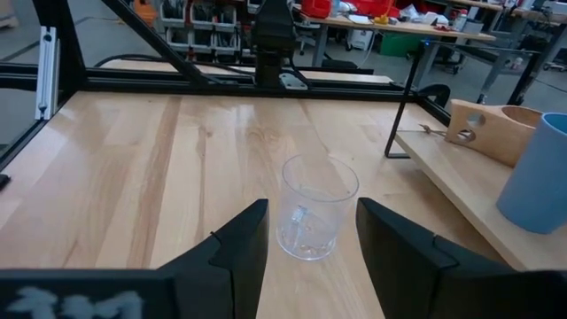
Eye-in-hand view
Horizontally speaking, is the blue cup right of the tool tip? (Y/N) Y
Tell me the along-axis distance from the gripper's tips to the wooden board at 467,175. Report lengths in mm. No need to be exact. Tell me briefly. Estimated 242 millimetres.
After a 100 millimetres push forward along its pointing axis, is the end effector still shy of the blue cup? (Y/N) Y
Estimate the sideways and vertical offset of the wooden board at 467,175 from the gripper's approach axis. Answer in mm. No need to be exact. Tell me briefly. Move the gripper 226 millimetres right and 92 millimetres down.
